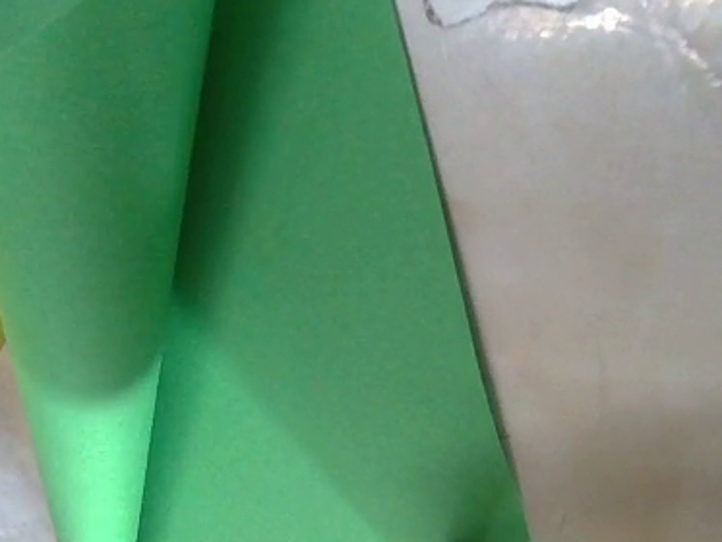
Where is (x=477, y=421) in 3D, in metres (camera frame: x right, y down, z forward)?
(0.012, 0.016, 0.079)

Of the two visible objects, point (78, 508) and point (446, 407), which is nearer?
point (446, 407)

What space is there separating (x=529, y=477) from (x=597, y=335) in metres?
0.02

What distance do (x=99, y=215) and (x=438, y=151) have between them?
3.5 centimetres

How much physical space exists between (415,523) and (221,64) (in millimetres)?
56

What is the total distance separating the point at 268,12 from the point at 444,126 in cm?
2.1

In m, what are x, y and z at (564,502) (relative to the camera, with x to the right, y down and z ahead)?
(0.021, 0.024, 0.076)

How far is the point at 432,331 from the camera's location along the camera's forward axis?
0.08 metres

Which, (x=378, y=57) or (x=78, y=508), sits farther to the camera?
(x=78, y=508)

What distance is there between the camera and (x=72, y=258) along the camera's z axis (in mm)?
83

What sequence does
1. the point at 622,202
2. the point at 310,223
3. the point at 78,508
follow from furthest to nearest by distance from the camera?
the point at 78,508 > the point at 310,223 > the point at 622,202

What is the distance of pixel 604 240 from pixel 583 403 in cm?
1.7

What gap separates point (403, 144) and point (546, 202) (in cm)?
1.5

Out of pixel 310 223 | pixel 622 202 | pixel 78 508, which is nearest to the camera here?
pixel 622 202

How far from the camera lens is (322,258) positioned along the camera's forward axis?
0.08 meters

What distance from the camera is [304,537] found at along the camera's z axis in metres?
0.10

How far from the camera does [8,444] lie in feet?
0.53

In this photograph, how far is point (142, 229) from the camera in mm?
83

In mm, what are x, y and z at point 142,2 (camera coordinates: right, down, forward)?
(-19, -23, 69)

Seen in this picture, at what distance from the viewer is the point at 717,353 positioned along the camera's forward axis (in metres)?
0.06

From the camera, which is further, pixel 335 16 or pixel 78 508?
pixel 78 508

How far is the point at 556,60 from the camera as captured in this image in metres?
0.06

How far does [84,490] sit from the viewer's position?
0.364 ft
